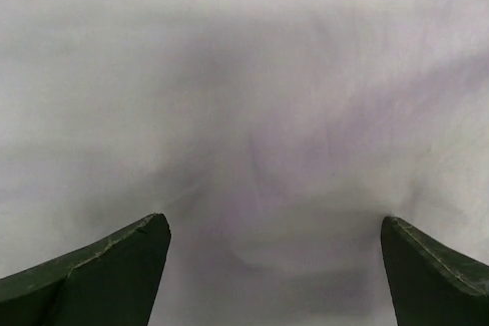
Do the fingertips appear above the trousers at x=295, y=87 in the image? no
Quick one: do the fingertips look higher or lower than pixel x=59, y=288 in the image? higher
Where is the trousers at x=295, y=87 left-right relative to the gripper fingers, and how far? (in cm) 0.8 right
